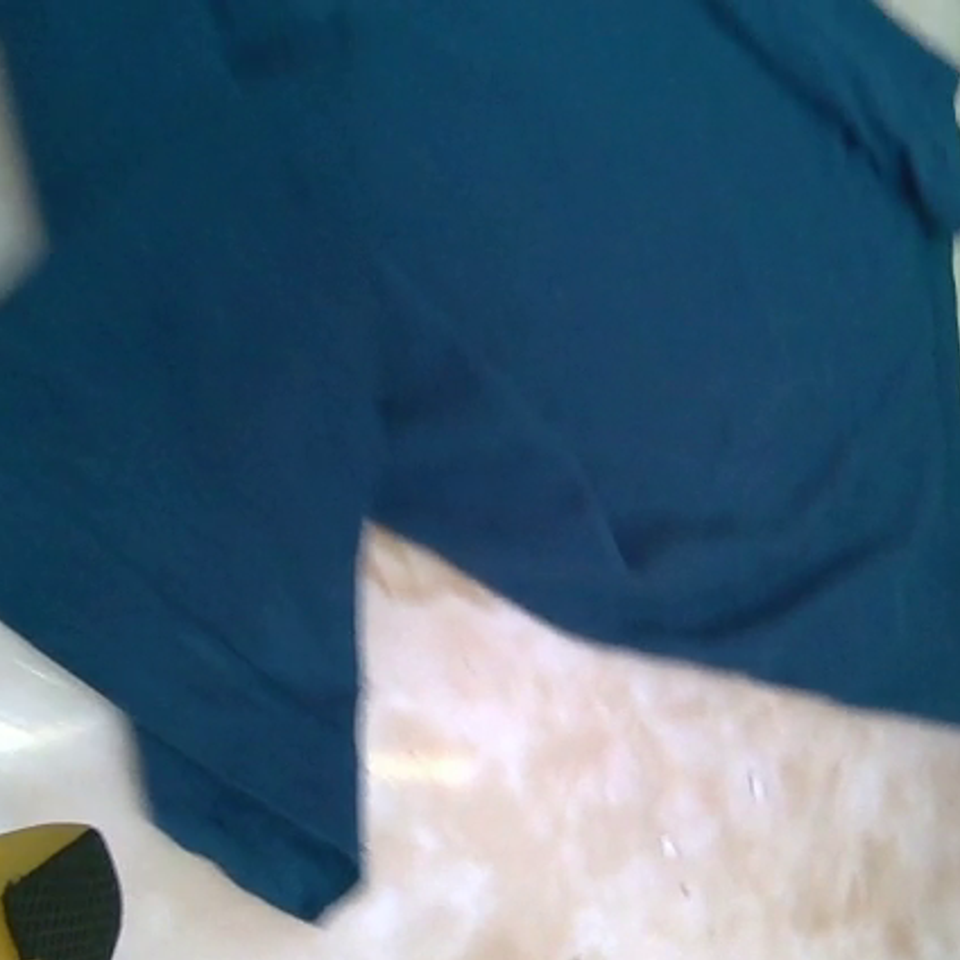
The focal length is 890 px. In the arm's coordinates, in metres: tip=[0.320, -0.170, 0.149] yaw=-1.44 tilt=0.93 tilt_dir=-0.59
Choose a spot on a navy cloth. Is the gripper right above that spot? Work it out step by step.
Navy cloth: pixel (569, 293)
Going straight down, the gripper lands at: (144, 794)
Gap right in the image: about 0.116 m
Gap up in the image: about 0.150 m
Image right, in the arm's axes = (cos(yaw), sin(yaw)) = (cos(-1.44), sin(-1.44)) = (0.130, -0.991)
Image up, in the arm's axes = (-sin(yaw), cos(yaw)) = (0.991, 0.130)
Move = gap right * image right + gap up * image up = 0.116 * (0.130, -0.991) + 0.150 * (0.991, 0.130) = (0.164, -0.095) m
New position = tip + move = (0.320, -0.170) + (0.164, -0.095) = (0.484, -0.265) m
Length of the move = sqrt(0.164^2 + (-0.095)^2) = 0.190 m
Lined up (within 0.02 m)? 0.190 >= 0.02, so no
